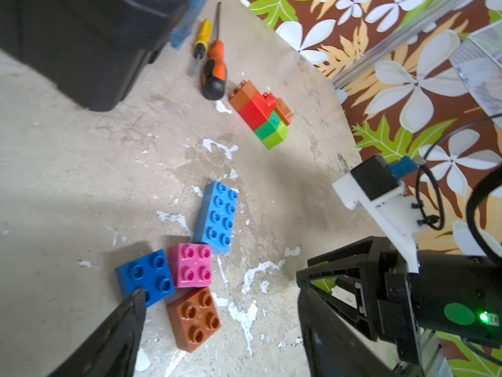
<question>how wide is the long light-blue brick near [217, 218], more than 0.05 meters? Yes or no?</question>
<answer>No.</answer>
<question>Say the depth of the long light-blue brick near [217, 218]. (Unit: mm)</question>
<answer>211 millimeters.</answer>
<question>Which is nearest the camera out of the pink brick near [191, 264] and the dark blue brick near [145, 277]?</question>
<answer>The dark blue brick.</answer>
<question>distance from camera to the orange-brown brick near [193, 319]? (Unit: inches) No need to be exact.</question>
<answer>6 inches.</answer>
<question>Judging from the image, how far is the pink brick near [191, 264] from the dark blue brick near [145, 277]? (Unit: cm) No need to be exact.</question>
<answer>4 centimeters.</answer>
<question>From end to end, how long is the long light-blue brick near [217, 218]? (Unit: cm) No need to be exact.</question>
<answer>6 centimeters.</answer>
